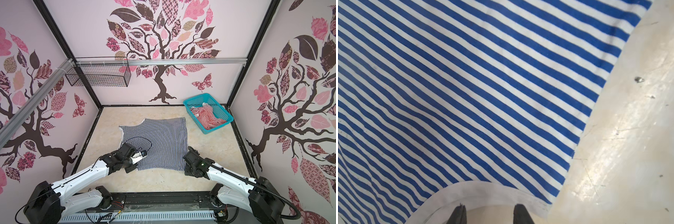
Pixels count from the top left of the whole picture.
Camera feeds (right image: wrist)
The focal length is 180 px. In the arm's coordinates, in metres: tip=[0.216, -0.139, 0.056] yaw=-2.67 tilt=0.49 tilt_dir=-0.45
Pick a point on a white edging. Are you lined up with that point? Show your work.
White edging: pixel (479, 193)
Going straight down, the gripper lands at: (503, 181)
Gap right in the image ≈ -0.021 m
Gap up in the image ≈ -0.012 m
Image right, in the arm's axes = (cos(yaw), sin(yaw)) = (cos(-2.67), sin(-2.67)) = (-0.891, -0.454)
Image up, in the arm's axes = (-sin(yaw), cos(yaw)) = (0.454, -0.891)
Move = gap right * image right + gap up * image up = -0.021 * (-0.891, -0.454) + (-0.012) * (0.454, -0.891) = (0.013, 0.020) m
Goal = tip + move = (0.216, -0.139) + (0.013, 0.020) = (0.229, -0.119) m
Distance to move = sqrt(0.013^2 + 0.020^2) = 0.024 m
Lined up (within 0.02 m)? 0.024 >= 0.02, so no
